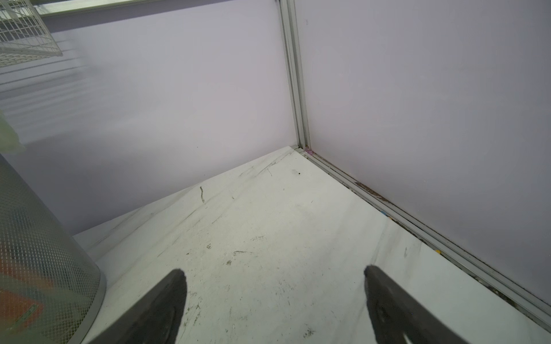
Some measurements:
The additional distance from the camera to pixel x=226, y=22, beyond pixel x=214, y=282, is 149 millimetres.
